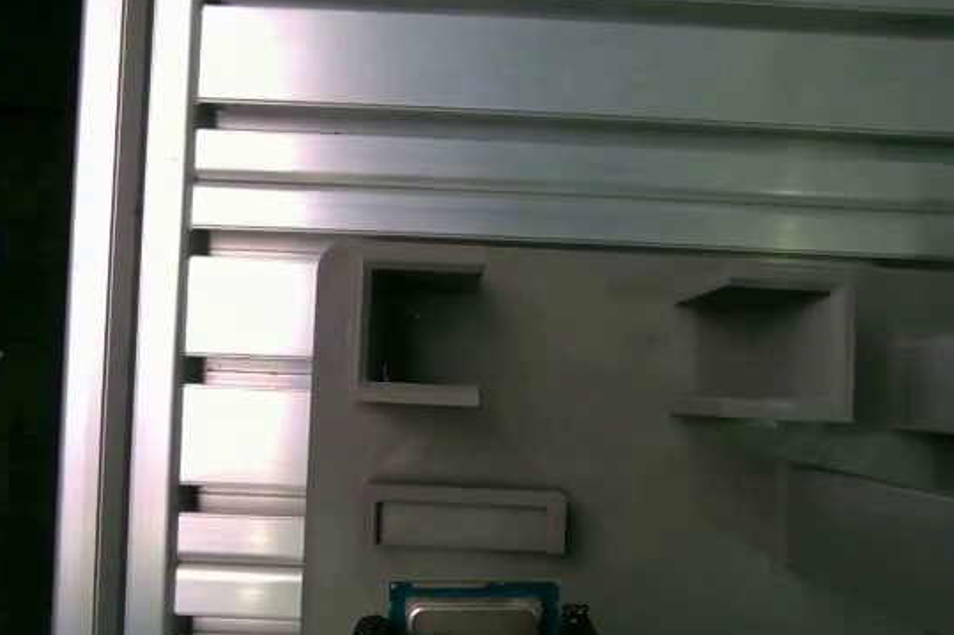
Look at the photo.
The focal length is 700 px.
required jaw opening for the grey-purple plastic fixture block seen at <770, 326> = 5 cm.
distance camera to the grey fixture block seen at <411, 515> = 20 cm.
the grey fixture block seen at <411, 515> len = 5 cm.
